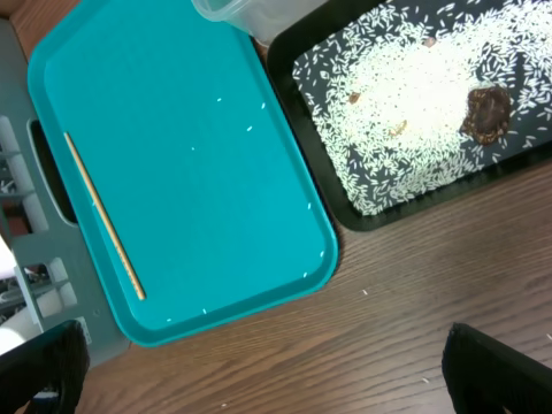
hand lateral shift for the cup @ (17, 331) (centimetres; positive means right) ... -27.0
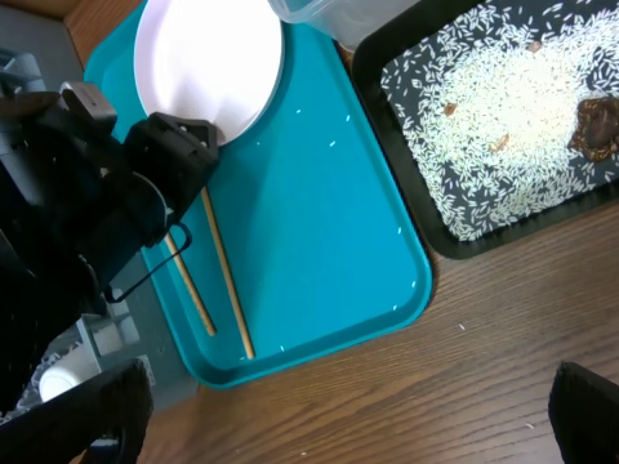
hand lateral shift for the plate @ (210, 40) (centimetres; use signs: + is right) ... -14.2
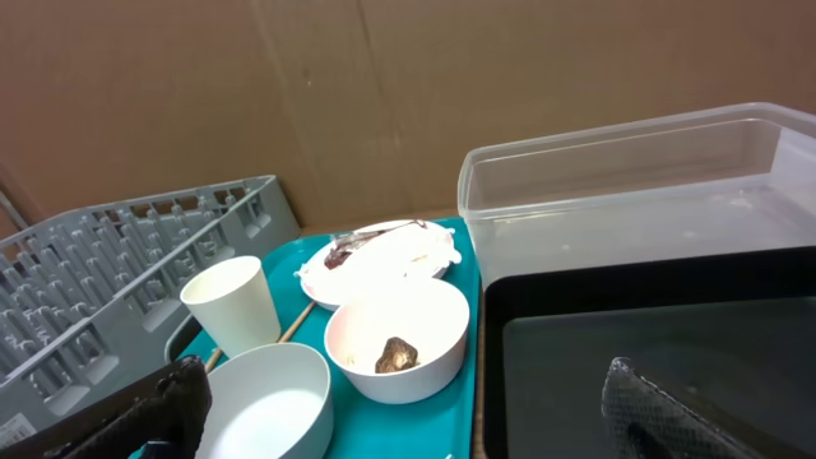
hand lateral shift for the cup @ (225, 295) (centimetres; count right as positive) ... -15.9
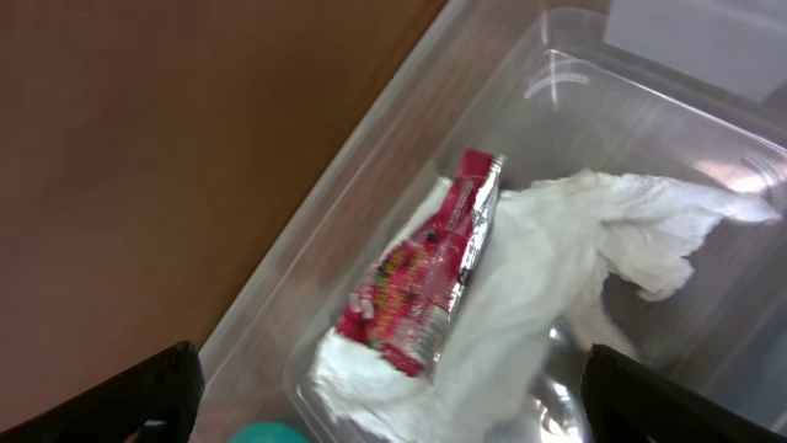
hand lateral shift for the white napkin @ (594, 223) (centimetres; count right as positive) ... 10.7
